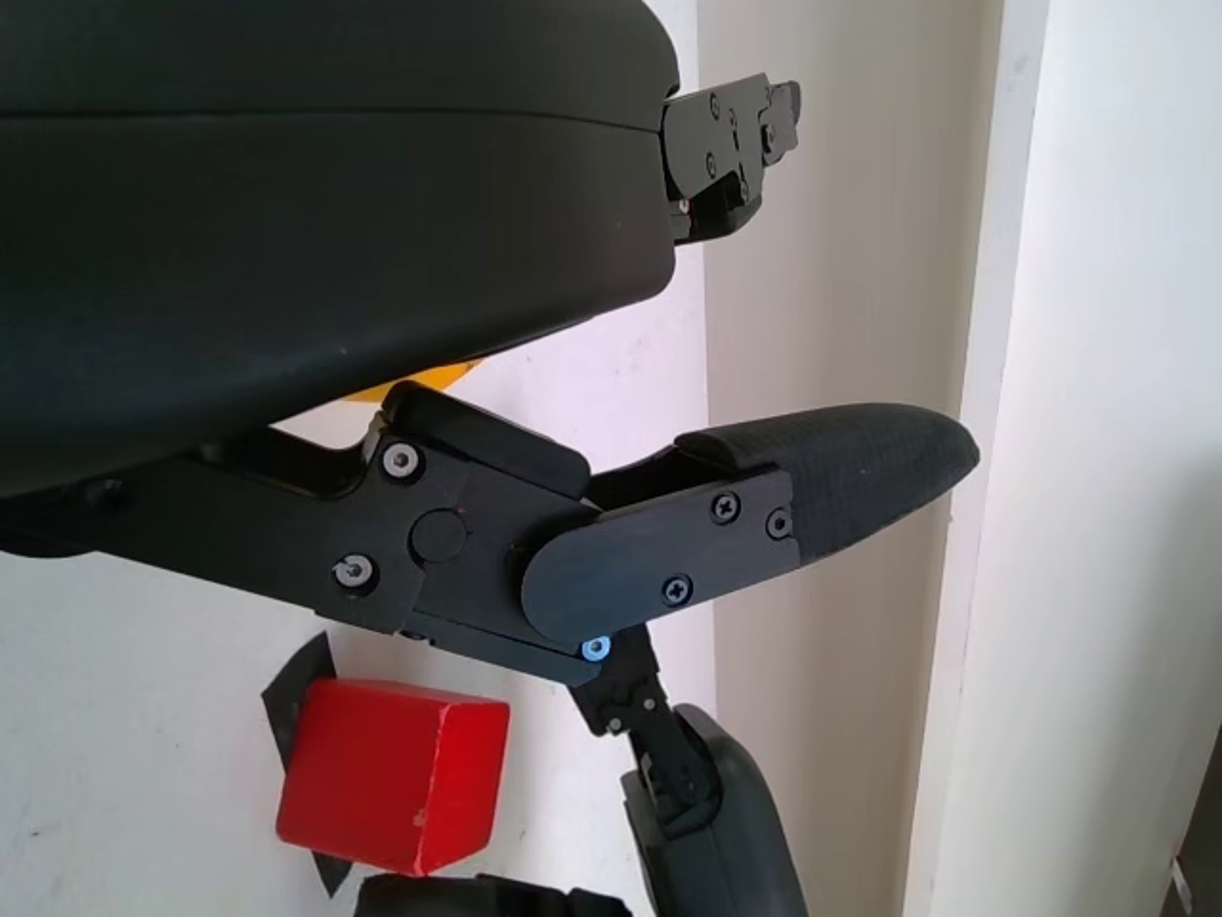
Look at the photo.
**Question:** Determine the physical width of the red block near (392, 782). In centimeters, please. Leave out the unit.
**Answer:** 6.3

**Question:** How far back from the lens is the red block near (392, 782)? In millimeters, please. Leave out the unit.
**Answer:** 207

